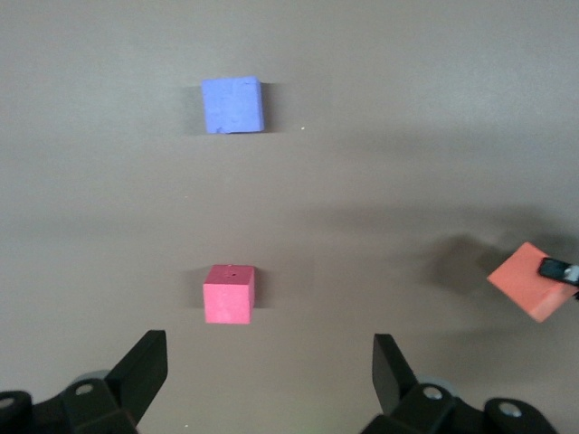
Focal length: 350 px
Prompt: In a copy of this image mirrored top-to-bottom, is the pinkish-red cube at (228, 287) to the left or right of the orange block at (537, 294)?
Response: Left.

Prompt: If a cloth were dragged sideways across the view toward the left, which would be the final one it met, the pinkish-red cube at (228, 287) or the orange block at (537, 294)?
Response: The pinkish-red cube.

